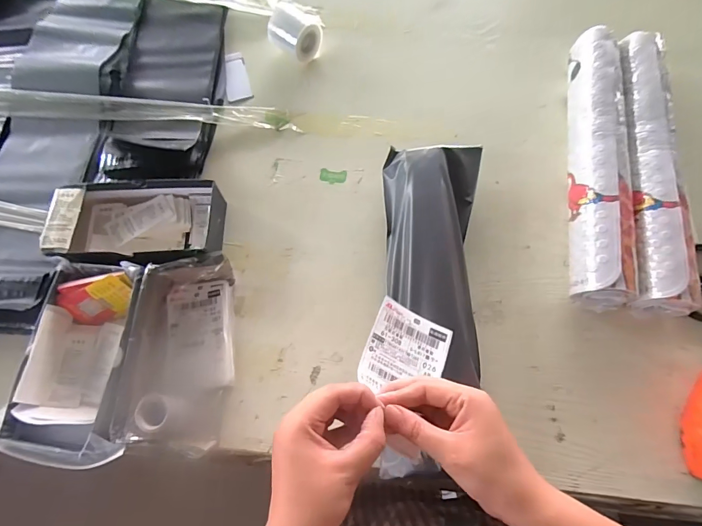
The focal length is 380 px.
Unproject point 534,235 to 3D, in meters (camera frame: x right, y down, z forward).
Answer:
(0.250, -0.036, 0.537)

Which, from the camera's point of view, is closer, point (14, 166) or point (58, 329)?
point (58, 329)

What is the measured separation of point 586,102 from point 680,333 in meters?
0.327

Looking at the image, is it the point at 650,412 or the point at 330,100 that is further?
the point at 330,100

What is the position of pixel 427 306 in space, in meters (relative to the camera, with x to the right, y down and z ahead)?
(0.086, 0.050, 0.440)

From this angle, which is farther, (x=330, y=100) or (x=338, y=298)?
(x=330, y=100)

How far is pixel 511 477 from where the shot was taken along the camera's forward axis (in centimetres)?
26.7

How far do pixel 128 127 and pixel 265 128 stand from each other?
218 mm

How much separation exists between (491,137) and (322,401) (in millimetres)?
494

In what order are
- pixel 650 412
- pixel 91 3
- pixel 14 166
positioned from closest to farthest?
pixel 650 412
pixel 14 166
pixel 91 3

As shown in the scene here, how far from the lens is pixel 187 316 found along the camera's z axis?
503 millimetres

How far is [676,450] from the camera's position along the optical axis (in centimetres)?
44.0

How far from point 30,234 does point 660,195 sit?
0.851 metres

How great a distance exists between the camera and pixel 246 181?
58.0 cm

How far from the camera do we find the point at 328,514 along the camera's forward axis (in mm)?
257

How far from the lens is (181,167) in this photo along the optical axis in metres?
0.557

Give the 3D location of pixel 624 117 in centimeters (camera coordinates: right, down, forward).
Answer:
(36.7, -19.4, 53.9)

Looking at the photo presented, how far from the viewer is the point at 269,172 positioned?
0.587 meters

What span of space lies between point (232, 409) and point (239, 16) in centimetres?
67.1

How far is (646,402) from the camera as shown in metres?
0.456

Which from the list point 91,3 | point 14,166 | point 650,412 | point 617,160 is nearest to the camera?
point 650,412

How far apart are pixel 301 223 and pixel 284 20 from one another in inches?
13.24

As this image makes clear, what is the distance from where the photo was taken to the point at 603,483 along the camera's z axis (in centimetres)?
42.1
